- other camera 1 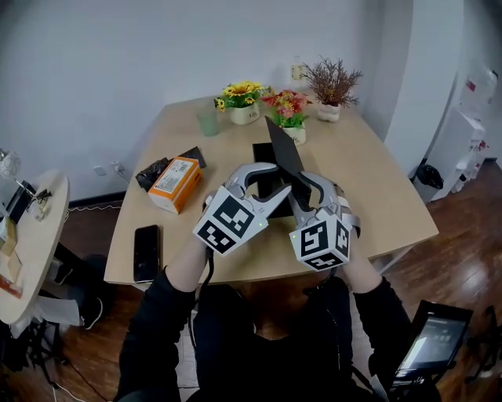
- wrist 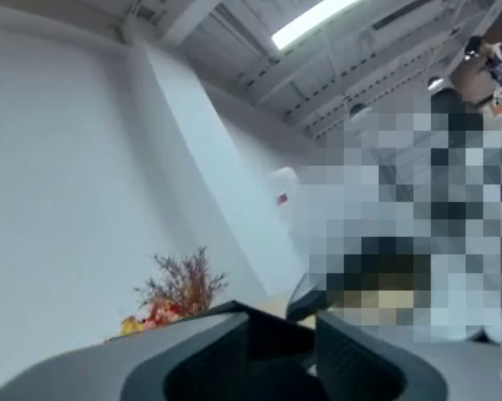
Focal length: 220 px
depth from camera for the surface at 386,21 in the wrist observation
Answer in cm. 245.0 centimetres
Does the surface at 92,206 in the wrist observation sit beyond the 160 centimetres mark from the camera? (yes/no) no
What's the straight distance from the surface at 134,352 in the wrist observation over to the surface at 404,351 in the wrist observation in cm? 9.7 centimetres
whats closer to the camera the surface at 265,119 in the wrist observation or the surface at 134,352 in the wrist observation the surface at 134,352 in the wrist observation
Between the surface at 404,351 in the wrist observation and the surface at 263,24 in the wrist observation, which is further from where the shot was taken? the surface at 263,24 in the wrist observation
